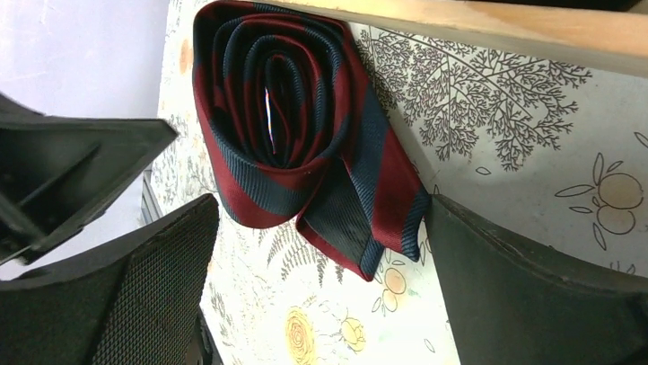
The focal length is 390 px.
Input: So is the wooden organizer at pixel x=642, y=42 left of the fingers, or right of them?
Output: right
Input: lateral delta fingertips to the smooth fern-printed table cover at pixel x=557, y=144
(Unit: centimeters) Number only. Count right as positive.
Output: 7.0
